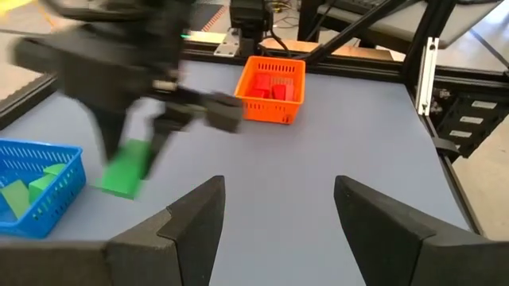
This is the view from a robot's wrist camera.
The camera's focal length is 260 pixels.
From the end effector fingertips to the red tray located at column 270, row 89 it is 42.8 cm.
The approach-axis offset between the TCP and the green block located at column 126, row 168 is 11.7 cm.
The alignment correction needed for the blue tray located at column 44, row 195 in the tool frame is 24.4 cm to the left and 9.1 cm down.
Along the gripper's pointing direction, the blue tray located at column 44, row 195 lies ahead of the fingertips by 14.7 cm.
